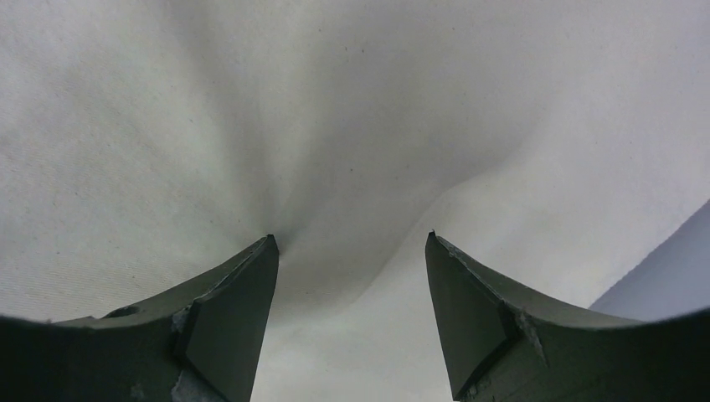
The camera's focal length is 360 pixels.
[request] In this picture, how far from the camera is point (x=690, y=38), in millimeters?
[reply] About 184mm
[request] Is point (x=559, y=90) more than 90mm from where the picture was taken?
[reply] Yes
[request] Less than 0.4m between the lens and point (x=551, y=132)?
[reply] Yes
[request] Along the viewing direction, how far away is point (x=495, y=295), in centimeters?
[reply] About 8.4cm
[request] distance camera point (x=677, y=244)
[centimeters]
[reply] About 26.8cm
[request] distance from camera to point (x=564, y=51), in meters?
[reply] About 0.160m
